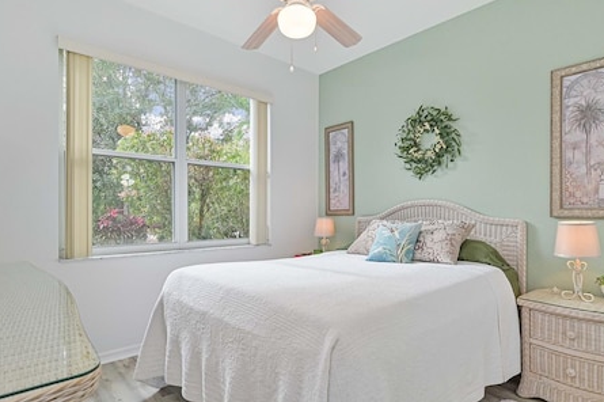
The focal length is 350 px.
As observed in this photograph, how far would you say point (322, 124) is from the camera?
14.8ft

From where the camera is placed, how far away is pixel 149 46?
312cm

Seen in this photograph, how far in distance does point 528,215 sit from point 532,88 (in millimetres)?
975

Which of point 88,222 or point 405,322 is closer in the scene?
point 405,322

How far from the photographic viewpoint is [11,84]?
2.46 meters

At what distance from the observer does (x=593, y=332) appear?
6.61 ft

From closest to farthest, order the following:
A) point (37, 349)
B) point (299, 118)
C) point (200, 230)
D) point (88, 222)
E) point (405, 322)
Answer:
point (37, 349)
point (405, 322)
point (88, 222)
point (200, 230)
point (299, 118)

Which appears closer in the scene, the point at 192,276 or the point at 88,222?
the point at 192,276

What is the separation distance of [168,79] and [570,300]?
11.8 ft

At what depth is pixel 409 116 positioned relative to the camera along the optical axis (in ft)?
11.8

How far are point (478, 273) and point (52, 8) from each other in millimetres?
3537

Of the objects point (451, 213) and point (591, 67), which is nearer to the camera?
point (591, 67)

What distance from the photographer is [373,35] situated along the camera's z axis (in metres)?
3.62

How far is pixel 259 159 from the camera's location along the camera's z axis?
3.91 metres

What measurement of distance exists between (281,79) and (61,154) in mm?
2411

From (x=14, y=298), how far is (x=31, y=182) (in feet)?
6.33

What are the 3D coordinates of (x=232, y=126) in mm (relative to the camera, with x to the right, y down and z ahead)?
(-745, -786, 3816)

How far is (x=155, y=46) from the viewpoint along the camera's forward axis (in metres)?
3.15

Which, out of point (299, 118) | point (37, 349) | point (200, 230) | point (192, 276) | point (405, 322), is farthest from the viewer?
point (299, 118)

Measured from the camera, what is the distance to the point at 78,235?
2687mm

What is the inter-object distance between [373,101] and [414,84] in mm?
498

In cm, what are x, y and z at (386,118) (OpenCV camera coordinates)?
(89, -87, 382)

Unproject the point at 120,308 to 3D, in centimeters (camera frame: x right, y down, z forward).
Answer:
(-150, 89, 288)
